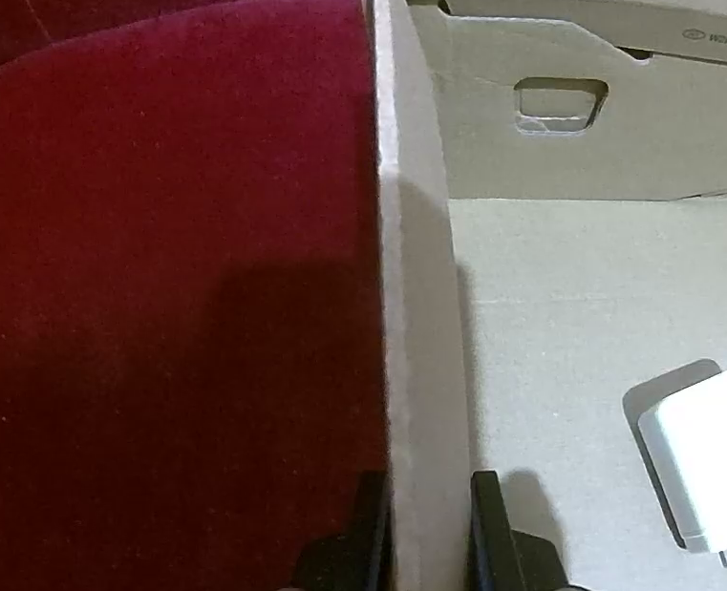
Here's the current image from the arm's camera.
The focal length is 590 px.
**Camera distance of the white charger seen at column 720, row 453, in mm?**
144

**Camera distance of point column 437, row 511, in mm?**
79

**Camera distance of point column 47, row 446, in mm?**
192

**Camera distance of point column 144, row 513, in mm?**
177

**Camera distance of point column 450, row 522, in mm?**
86

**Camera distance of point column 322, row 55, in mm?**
279

